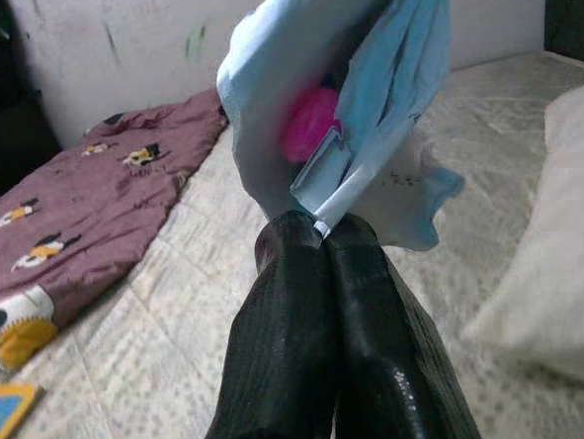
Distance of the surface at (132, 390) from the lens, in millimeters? 458mm
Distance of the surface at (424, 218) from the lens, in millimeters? 129mm
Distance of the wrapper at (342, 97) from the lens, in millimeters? 96mm
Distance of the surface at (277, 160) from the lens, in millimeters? 103mm
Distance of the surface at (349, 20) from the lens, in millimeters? 89mm
